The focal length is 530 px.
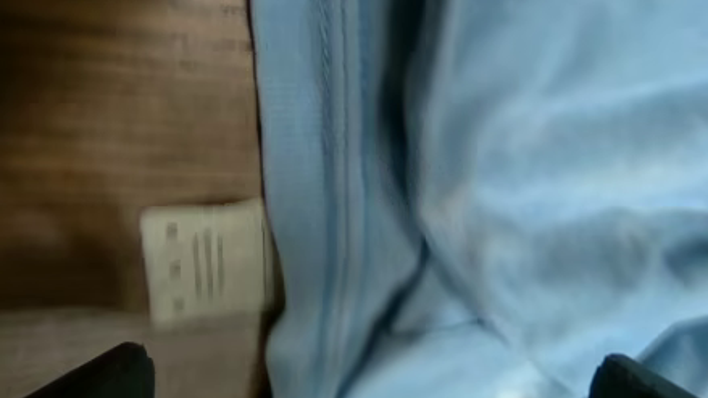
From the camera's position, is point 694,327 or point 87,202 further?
point 694,327

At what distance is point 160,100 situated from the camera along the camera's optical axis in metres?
0.090

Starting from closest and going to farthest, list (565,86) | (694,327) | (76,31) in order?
(76,31) < (565,86) < (694,327)

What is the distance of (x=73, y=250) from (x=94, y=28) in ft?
0.132

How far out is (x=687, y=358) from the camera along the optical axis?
170mm

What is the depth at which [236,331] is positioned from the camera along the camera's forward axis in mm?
118

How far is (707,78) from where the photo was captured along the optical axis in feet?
0.386

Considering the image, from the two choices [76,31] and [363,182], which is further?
[363,182]

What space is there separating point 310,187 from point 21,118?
0.049 meters

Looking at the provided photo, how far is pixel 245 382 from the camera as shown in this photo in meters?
0.126

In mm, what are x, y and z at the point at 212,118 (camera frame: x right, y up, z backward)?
(-25, 14, -95)

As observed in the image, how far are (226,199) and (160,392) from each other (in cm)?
4.9

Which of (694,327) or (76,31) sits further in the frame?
(694,327)

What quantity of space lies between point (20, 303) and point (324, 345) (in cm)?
6.2

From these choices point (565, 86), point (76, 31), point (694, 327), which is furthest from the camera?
point (694, 327)

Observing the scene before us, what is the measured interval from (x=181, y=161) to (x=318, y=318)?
47 millimetres

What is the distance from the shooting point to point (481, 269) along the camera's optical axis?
0.394 feet

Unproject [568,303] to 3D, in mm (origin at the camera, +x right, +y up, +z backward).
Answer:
(55, -27, -131)

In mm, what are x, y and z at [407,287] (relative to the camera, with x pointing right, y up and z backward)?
(13, -21, -123)

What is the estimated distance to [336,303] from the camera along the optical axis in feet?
0.392

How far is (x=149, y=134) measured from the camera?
9.2 centimetres

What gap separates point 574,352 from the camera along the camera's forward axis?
144 millimetres

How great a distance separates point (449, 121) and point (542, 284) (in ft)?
0.177
